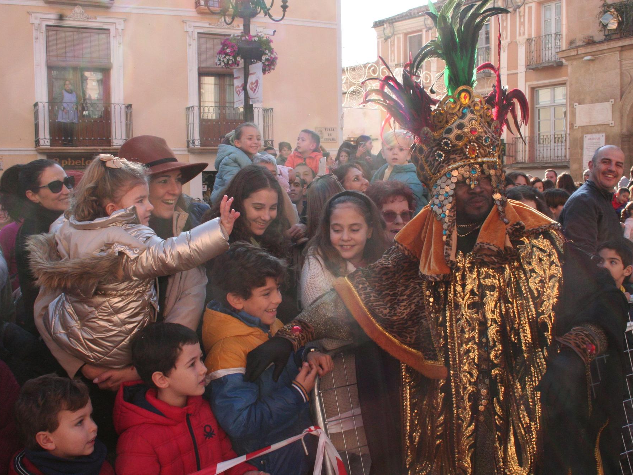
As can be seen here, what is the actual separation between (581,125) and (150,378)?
1818cm

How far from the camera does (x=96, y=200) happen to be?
261cm

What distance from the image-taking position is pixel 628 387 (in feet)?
9.20

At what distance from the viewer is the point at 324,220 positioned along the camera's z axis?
3.39 meters

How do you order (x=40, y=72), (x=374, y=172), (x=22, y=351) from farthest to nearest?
(x=40, y=72), (x=374, y=172), (x=22, y=351)

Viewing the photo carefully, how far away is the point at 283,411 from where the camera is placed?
2578 mm

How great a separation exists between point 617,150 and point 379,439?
365 centimetres

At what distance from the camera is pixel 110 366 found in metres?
2.65

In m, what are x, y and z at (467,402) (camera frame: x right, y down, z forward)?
(0.64, 0.70, 2.52)

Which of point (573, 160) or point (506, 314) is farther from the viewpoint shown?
point (573, 160)

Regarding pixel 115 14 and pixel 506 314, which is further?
pixel 115 14

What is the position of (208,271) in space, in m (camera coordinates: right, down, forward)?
(-0.57, 0.18, 3.17)

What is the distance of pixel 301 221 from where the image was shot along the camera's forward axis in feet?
18.4

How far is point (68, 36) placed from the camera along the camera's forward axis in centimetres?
1658

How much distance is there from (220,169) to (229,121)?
487 inches

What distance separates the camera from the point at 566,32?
59.4 feet

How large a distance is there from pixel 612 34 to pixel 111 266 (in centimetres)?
1863

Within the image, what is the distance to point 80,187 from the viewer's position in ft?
8.68

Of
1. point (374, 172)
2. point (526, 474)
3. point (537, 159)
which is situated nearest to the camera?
point (526, 474)

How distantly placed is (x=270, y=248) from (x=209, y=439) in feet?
3.80

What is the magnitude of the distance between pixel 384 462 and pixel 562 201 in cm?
450

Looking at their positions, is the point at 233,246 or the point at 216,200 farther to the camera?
the point at 216,200

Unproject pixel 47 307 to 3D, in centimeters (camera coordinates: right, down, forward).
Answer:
(-122, 32, 275)
